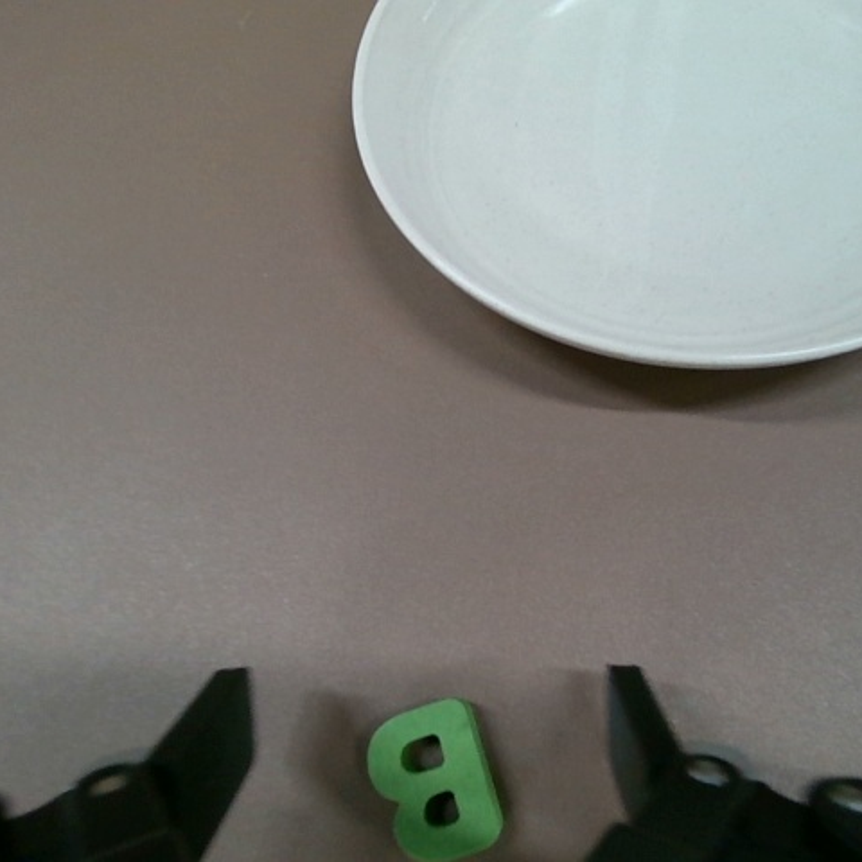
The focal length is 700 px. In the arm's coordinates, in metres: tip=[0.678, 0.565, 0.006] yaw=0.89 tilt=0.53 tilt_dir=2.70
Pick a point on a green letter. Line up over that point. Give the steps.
Green letter: at (428, 767)
Going straight down, the gripper lands at: (431, 687)
Gap right in the image ≈ 0.000 m
Gap up in the image ≈ -0.017 m
Image right, in the arm's axes = (cos(yaw), sin(yaw)) = (cos(0.89), sin(0.89)) = (0.629, 0.777)
Image up, in the arm's axes = (-sin(yaw), cos(yaw)) = (-0.777, 0.629)
Move = gap right × image right + gap up × image up = 0.000 × (0.629, 0.777) + (-0.017) × (-0.777, 0.629) = (0.013, -0.011) m
New position = tip + move = (0.678, 0.565) + (0.013, -0.011) = (0.691, 0.554) m
Distance to move = √(0.013² + (-0.011)²) = 0.017 m
Lined up before the move (within 0.02 m)? 0.017 < 0.02, so yes
